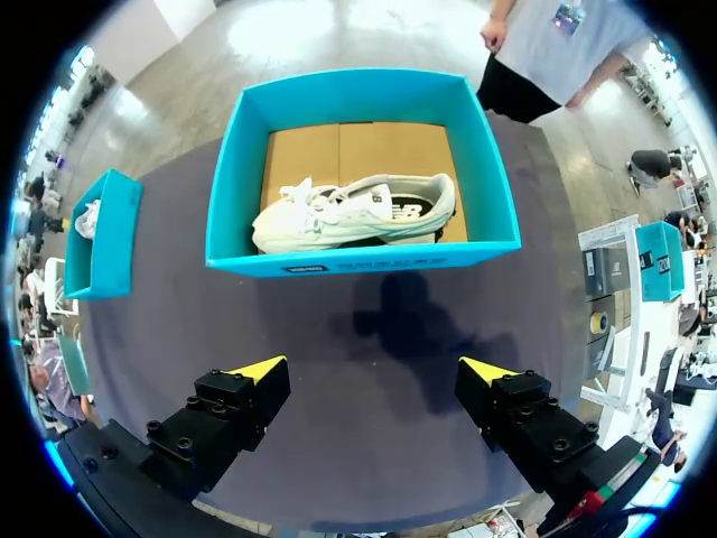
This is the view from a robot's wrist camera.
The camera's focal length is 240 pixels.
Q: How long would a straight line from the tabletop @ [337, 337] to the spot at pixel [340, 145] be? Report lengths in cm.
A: 33.6cm
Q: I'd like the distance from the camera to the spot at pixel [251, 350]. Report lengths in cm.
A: 35.0cm
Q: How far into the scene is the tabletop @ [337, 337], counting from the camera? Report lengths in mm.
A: 357mm
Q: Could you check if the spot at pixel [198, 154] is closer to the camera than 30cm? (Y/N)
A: N
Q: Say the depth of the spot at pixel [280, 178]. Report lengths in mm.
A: 373mm
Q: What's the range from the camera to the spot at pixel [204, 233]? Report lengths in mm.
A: 364mm
